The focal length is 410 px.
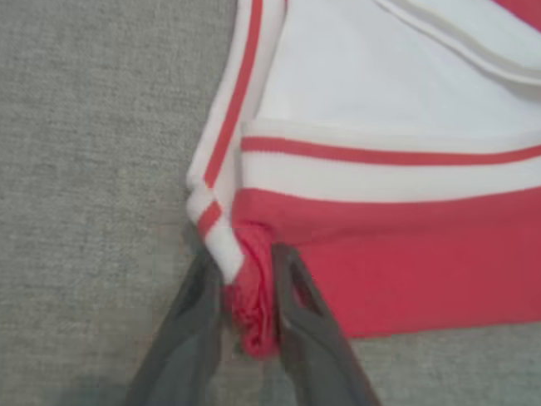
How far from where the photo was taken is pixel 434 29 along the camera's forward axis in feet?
0.433

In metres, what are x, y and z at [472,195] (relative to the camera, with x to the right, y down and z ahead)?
(0.056, -0.002, 0.114)

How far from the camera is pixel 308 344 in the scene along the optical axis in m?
0.071

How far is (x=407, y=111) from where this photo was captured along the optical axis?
117mm

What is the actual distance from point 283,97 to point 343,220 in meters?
0.036

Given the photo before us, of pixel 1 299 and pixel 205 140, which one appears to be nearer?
pixel 1 299

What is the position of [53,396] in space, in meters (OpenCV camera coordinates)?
(-0.045, 0.040, 0.079)

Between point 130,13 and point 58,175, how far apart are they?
5.5 cm

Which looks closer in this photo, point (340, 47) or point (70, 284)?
point (70, 284)

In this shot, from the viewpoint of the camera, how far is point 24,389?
7.8cm

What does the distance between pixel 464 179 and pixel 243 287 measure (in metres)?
0.070

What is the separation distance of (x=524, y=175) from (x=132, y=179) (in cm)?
11.2

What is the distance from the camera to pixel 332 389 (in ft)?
0.211

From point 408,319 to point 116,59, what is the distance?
0.344ft

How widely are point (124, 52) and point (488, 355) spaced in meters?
0.133

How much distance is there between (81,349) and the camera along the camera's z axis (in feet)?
0.274

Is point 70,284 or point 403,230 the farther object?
point 403,230

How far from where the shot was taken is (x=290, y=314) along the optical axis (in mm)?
77

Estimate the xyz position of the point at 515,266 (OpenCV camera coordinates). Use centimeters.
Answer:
(7.1, 1.9, 11.8)

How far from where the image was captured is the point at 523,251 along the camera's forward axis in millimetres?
120

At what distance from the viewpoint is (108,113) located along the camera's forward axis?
105mm
